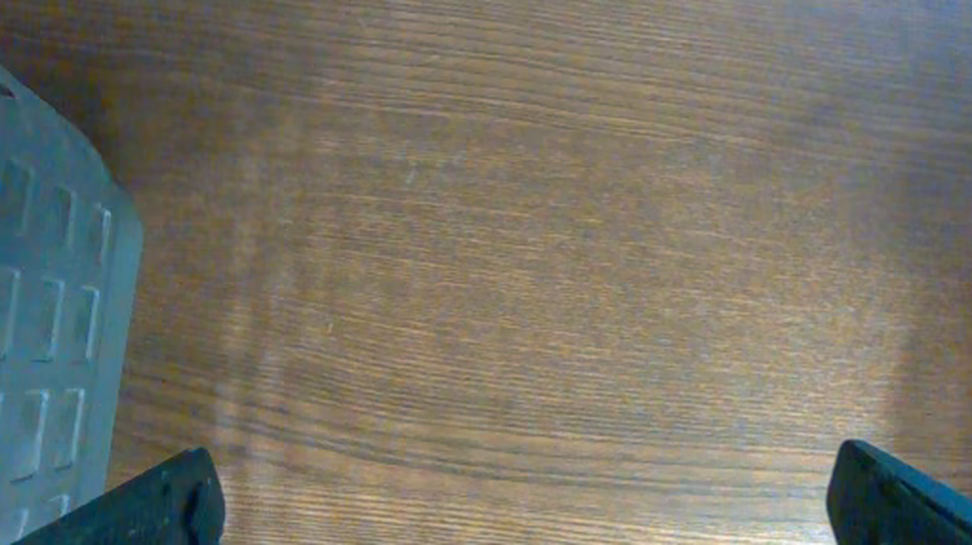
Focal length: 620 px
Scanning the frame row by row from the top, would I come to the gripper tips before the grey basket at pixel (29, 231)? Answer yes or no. no
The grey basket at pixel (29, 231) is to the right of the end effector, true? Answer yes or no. no
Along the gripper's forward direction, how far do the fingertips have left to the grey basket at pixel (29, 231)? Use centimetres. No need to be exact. 11 centimetres
